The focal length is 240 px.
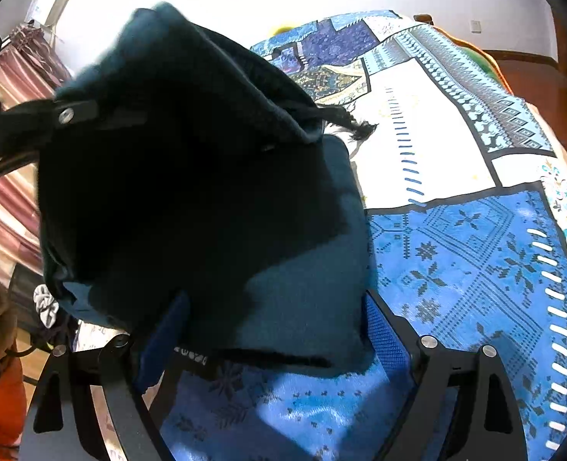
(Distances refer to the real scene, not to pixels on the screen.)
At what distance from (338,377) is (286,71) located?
25.96 inches

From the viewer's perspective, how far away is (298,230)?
0.12 meters

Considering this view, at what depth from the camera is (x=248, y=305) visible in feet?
0.34

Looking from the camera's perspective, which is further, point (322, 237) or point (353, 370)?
point (322, 237)

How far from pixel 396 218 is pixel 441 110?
0.440ft

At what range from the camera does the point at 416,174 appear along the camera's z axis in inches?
6.31

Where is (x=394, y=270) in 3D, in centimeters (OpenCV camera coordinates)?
(6.5, 2.3, 12.7)

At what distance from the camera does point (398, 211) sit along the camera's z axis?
6.06 inches

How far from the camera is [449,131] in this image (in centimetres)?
15.5

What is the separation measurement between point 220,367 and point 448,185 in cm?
18.6

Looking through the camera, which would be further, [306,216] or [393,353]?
[306,216]

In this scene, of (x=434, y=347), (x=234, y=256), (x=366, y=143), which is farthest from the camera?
(x=366, y=143)

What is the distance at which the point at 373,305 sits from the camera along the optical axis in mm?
94

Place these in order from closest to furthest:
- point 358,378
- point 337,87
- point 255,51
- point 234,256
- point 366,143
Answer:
point 358,378 < point 234,256 < point 366,143 < point 337,87 < point 255,51

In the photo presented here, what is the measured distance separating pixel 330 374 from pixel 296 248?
2.47 inches

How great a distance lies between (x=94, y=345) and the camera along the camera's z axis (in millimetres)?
141

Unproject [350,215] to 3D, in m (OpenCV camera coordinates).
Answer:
(0.037, -0.008, 0.128)

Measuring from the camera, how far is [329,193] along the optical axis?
0.435ft

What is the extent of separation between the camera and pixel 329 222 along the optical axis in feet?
0.40

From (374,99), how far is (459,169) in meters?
0.18

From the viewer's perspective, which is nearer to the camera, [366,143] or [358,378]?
[358,378]

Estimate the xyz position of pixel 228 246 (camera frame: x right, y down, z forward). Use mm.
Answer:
(-28, 8, 119)
